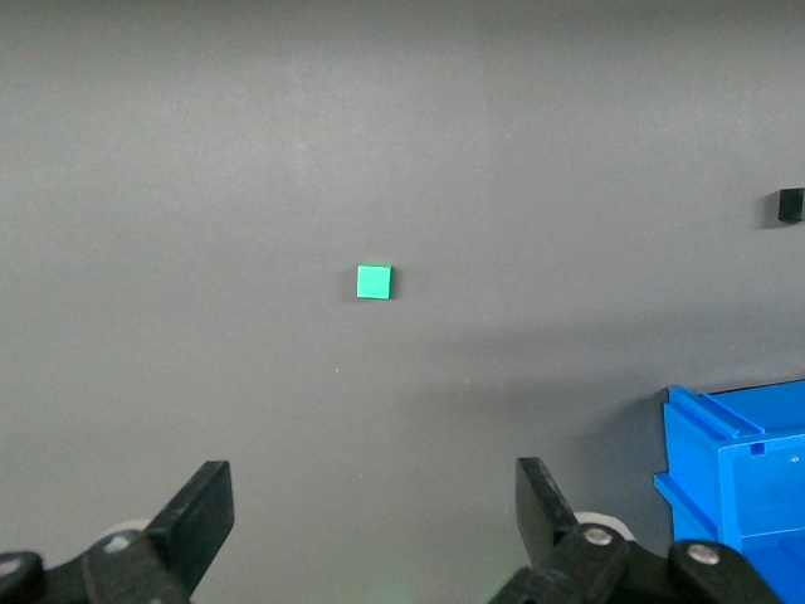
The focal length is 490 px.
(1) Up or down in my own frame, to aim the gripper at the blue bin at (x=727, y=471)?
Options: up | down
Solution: down
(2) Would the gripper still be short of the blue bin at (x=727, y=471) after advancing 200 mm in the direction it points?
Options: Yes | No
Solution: Yes
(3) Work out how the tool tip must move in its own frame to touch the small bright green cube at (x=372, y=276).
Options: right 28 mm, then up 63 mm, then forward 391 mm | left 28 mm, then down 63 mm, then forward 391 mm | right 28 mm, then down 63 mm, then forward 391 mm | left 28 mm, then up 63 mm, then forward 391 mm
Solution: left 28 mm, then up 63 mm, then forward 391 mm
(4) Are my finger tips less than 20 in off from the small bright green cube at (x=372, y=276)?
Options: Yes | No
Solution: Yes
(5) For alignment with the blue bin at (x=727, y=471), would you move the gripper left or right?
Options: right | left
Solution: right
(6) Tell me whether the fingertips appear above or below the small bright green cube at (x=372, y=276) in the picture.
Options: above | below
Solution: below
